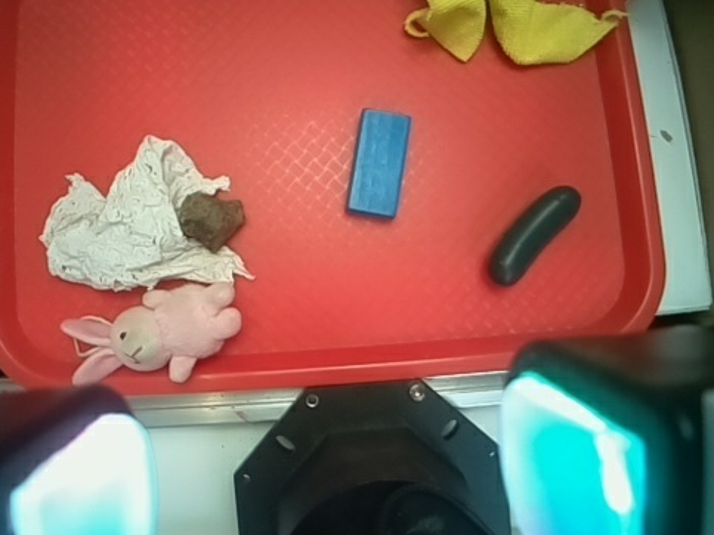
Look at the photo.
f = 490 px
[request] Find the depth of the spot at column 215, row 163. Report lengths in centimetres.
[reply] I'd say 28.6 cm.
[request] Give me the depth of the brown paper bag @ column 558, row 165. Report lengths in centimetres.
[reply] I'd need a view that shows the brown paper bag, and this one doesn't.
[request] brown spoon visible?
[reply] No
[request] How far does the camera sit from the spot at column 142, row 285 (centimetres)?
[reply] The camera is 27.7 cm from the spot at column 142, row 285.
